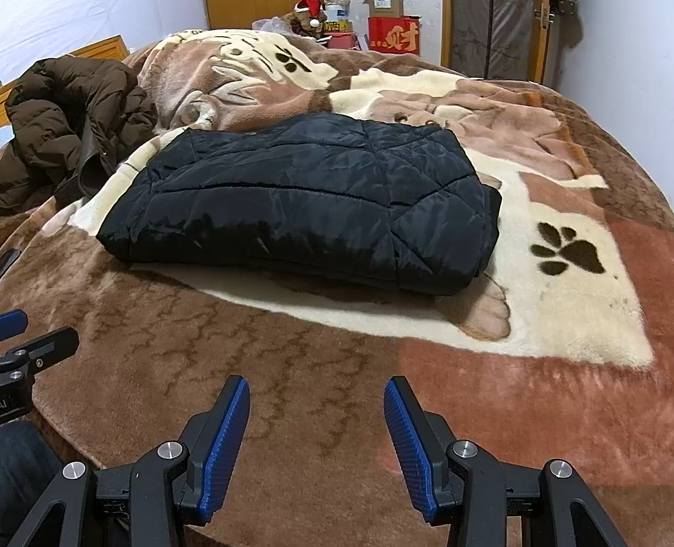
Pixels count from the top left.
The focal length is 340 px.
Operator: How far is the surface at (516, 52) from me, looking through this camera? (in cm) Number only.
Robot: 221.9
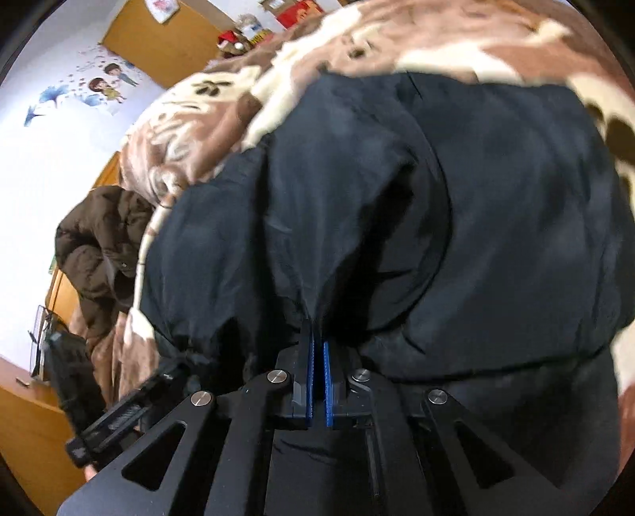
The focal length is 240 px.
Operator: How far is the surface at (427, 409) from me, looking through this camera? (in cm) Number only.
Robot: 6.1
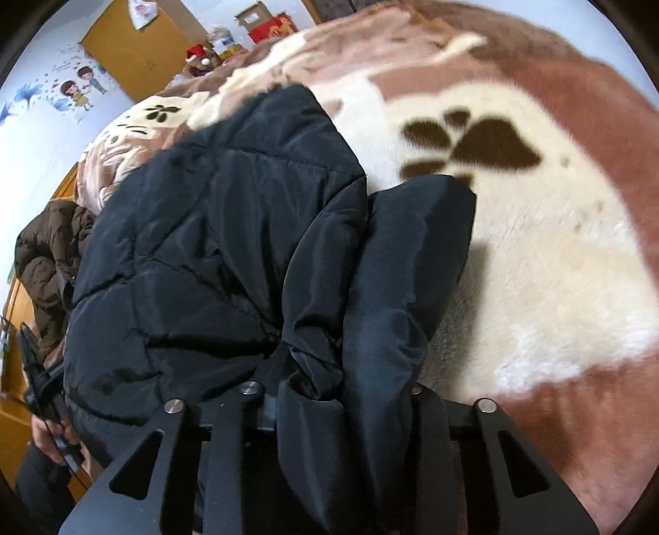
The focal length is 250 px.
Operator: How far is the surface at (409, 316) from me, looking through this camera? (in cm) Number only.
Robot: 8.8
